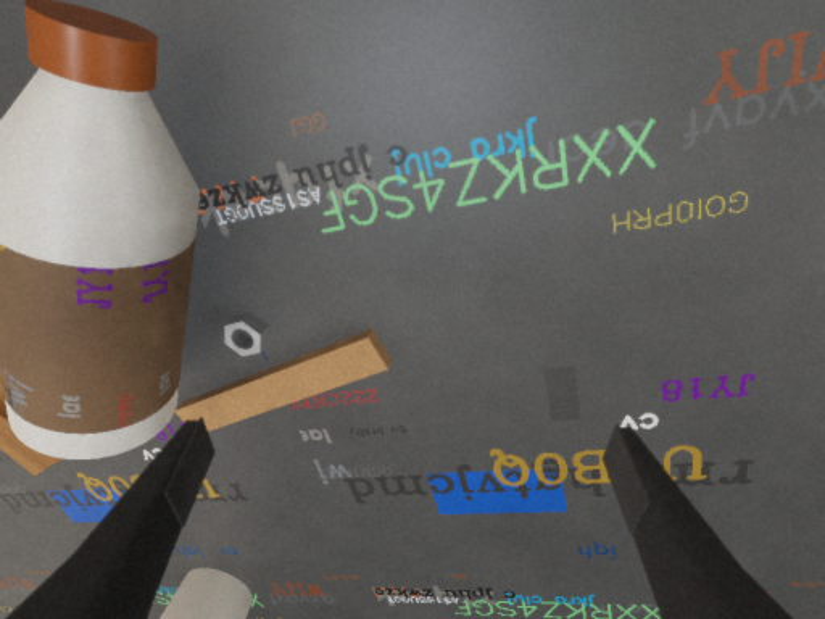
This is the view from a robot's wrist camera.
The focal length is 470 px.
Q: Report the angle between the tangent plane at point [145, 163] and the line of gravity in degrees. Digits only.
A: 16
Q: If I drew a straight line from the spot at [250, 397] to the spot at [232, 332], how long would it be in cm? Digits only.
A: 3.5
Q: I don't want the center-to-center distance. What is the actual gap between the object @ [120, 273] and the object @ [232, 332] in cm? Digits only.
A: 1.5
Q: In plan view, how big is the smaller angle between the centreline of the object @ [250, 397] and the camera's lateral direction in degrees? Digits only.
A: 28
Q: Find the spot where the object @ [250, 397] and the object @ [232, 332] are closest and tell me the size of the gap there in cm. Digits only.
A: 1.2
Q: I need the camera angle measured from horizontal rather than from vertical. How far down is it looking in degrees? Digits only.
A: 59
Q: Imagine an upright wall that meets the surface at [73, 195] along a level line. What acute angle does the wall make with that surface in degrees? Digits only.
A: 51
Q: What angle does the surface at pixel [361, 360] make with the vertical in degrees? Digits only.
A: 90
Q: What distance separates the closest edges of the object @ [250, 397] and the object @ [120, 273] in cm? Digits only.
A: 1.1
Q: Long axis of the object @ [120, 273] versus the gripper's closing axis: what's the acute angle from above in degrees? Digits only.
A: 71
